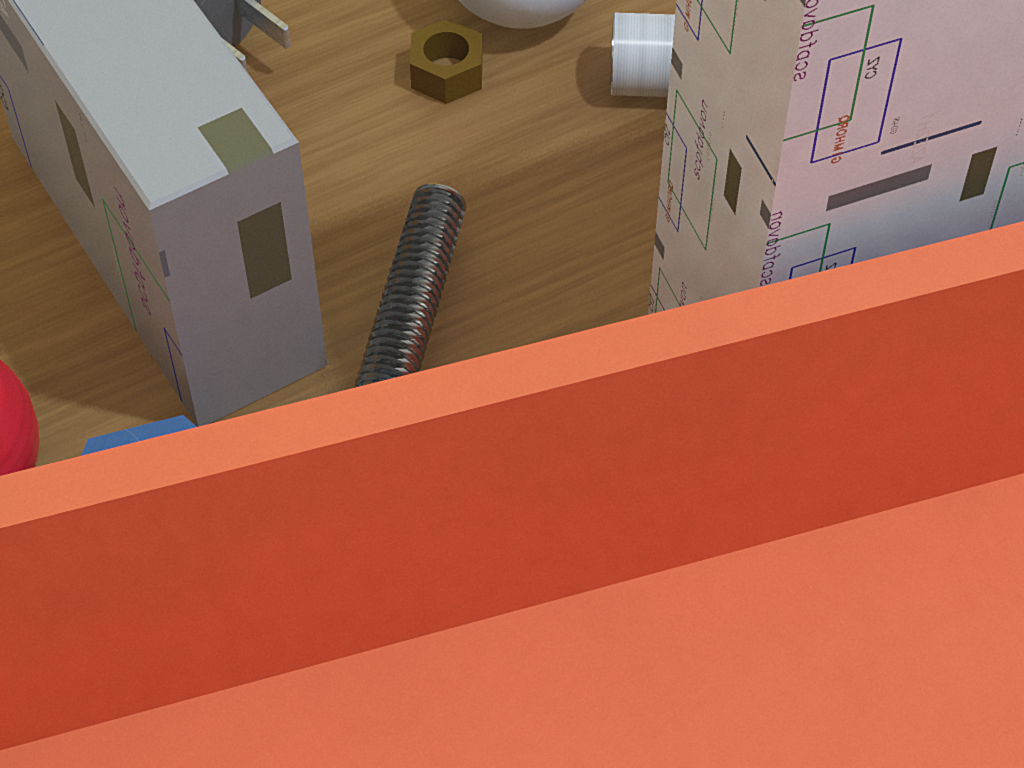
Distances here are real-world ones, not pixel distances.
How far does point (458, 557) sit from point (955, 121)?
0.114m

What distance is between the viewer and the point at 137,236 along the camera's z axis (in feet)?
1.254

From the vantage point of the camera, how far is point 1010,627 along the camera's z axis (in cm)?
39.1

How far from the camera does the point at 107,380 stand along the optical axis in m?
0.426

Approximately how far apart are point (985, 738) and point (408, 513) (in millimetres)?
115

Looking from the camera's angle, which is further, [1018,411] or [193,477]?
[1018,411]

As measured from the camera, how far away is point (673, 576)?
0.397 m

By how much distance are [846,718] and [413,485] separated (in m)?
0.096

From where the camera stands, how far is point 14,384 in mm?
391

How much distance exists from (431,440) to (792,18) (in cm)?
8.8

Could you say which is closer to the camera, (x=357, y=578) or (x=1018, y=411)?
(x=357, y=578)

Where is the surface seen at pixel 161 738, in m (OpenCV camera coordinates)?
(-0.064, 0.064, 0.378)

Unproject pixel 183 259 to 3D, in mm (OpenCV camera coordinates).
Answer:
(-59, -23, 376)

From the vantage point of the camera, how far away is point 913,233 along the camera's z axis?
0.362m

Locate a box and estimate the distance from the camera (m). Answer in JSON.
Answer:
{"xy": [171, 188], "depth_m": 0.363}

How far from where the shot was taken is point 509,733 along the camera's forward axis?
0.378 m

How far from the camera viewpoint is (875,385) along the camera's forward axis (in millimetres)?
365

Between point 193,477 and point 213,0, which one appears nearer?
point 193,477
